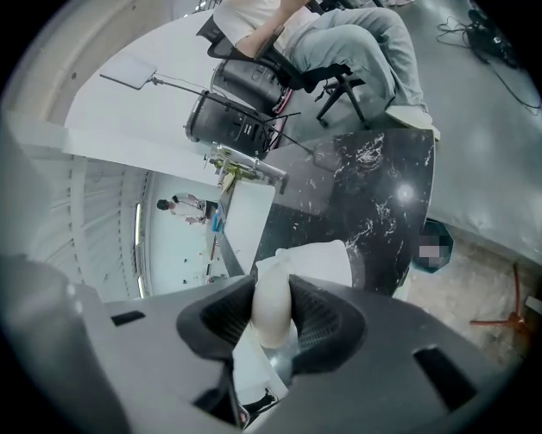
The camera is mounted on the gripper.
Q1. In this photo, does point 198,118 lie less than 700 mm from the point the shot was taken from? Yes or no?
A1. No.

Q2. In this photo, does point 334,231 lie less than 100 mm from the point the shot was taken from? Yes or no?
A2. No.

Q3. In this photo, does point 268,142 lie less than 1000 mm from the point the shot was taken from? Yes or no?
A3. No.

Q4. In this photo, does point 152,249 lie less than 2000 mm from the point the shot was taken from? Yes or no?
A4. No.

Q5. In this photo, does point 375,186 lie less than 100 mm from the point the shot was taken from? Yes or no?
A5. No.

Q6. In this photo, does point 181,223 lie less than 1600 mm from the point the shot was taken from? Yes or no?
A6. No.

